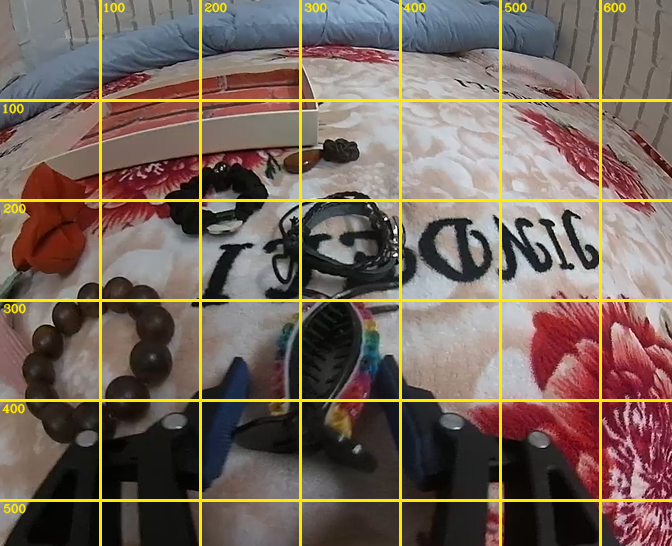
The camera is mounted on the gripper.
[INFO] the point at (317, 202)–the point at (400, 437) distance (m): 0.15
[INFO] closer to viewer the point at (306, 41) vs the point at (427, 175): point at (427, 175)
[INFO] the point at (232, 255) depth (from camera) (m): 0.17
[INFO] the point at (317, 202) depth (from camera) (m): 0.19
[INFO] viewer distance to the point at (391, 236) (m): 0.17
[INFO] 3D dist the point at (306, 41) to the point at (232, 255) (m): 0.76
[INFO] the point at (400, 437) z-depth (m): 0.08
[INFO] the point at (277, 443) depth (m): 0.09
